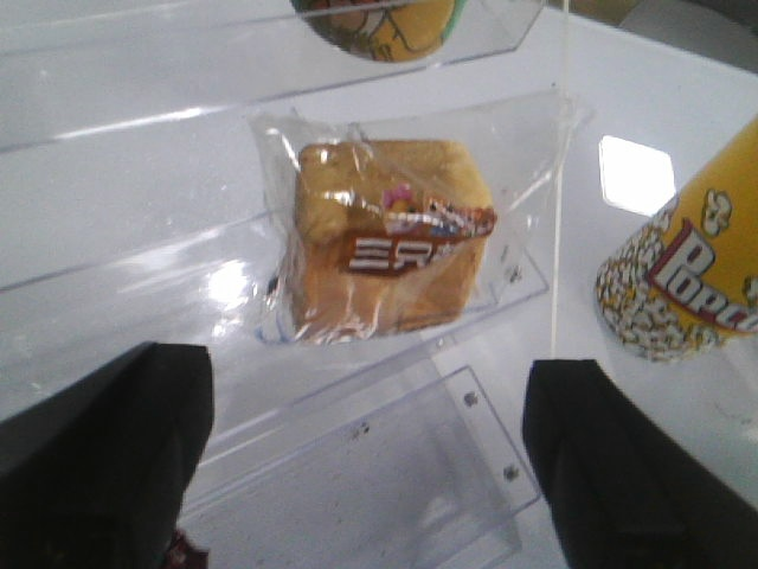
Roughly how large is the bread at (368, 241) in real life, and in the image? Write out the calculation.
Real size ~ 7.1 cm
Endpoints: (295, 241), (483, 241)
Apparent size = 483 - 295 = 188 px
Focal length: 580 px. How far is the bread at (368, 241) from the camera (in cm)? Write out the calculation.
Depth = focal length * real size / apparent size = 580 * 7.1 / 188 = 21.9 cm
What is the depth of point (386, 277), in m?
0.213
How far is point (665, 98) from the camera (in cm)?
58.6
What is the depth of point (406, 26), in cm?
19.8
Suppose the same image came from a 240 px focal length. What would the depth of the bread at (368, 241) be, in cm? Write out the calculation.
Depth = focal length * real size / apparent size = 240 * 7.1 / 188 = 9.1 cm
